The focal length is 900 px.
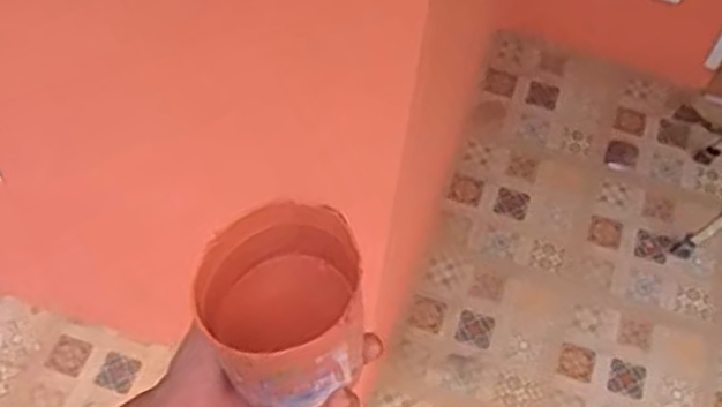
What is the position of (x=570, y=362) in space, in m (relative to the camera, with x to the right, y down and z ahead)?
(0.644, 0.490, 2.765)

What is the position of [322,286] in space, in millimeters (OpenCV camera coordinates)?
(-24, 51, 559)

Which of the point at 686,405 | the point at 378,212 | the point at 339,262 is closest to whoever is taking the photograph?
the point at 339,262

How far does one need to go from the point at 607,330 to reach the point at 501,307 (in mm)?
338

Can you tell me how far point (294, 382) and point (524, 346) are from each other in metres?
2.390

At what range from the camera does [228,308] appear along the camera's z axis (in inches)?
20.78

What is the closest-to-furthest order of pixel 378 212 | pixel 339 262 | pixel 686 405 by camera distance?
pixel 339 262, pixel 378 212, pixel 686 405

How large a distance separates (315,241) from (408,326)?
229.8 cm

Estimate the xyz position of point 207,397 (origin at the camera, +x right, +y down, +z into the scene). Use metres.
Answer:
(-0.095, 0.120, 0.559)

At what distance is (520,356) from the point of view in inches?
108.92

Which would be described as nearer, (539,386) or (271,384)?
(271,384)

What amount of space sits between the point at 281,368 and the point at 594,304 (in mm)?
2527

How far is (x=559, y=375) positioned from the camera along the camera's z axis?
8.989 ft

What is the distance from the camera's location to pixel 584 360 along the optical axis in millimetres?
2760

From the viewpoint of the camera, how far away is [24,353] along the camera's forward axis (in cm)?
269.8

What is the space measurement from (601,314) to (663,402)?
1.068 feet

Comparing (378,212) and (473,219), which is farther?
(473,219)

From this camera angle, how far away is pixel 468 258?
2898 mm

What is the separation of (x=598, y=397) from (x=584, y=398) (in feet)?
0.139

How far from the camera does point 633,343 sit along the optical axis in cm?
278.9

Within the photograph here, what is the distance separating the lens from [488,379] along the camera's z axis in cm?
272.1

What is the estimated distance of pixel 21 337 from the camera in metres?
2.715
